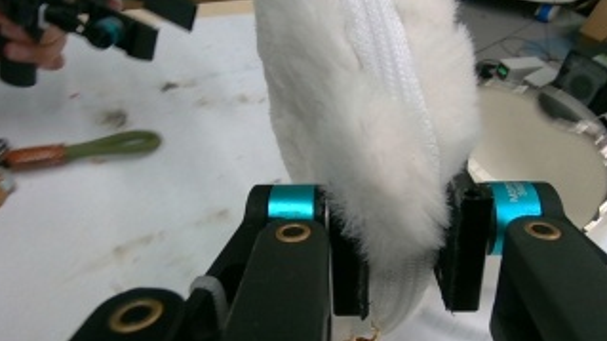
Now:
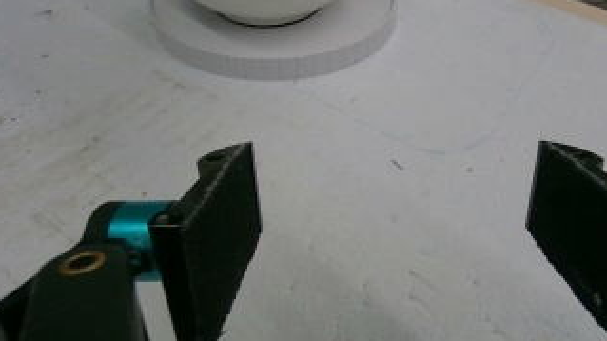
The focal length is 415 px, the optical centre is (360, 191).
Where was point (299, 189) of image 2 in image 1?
out of view
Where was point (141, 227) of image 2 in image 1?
on the gripper
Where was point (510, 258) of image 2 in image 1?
out of view
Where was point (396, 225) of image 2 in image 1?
out of view
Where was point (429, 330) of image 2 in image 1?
out of view
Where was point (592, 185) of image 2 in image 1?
on the gripper
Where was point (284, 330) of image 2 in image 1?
out of view
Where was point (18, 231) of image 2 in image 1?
out of view
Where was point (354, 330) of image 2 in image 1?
out of view
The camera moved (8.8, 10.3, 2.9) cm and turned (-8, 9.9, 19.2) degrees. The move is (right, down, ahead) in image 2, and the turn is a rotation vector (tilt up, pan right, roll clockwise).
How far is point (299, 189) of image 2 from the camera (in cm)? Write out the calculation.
Match in image 1: out of view, so can't triangulate
Depth by eye ≈ 19.2 cm
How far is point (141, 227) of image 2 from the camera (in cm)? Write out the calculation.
Match in image 1: it moves with the camera, so can't triangulate
Depth by eye ≈ 8.1 cm
